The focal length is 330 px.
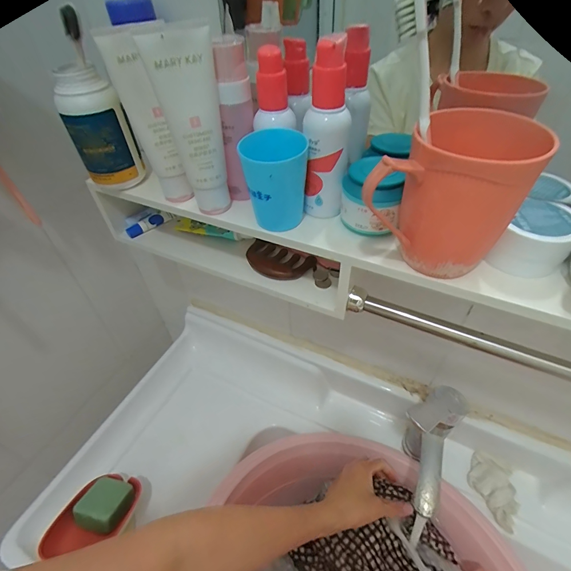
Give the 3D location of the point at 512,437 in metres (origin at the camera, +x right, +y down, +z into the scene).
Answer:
(0.337, 0.226, 0.491)

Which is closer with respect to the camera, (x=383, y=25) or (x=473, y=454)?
(x=473, y=454)

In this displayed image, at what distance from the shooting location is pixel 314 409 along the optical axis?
61.0 centimetres

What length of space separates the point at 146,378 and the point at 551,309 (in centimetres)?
64.0

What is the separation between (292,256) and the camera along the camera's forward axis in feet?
1.419

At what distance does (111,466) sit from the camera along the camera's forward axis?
22.06 inches

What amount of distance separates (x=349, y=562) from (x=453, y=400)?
0.246 meters

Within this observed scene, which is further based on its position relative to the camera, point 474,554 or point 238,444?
point 238,444

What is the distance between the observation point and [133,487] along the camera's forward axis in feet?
1.650

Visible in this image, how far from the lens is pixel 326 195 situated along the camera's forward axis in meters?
0.335

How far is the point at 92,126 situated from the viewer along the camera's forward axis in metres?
0.368

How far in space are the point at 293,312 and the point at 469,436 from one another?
1.201ft

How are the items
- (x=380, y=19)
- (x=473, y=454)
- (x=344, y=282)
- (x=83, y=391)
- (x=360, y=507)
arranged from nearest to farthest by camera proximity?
(x=344, y=282) → (x=360, y=507) → (x=473, y=454) → (x=83, y=391) → (x=380, y=19)

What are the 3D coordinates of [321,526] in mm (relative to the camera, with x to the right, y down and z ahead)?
(41, 274, 377)

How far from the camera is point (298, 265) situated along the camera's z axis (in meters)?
0.422

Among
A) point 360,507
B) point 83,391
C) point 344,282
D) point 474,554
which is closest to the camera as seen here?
point 344,282

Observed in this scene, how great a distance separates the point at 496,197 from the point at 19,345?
0.733 m

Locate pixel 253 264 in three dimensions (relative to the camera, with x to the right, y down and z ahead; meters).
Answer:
(-0.042, -0.027, 0.433)

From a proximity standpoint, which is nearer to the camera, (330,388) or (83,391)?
(330,388)

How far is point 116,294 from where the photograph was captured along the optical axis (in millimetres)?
735

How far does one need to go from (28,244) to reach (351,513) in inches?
23.90

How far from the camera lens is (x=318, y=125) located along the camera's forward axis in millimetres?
296

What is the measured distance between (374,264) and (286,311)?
0.325 m
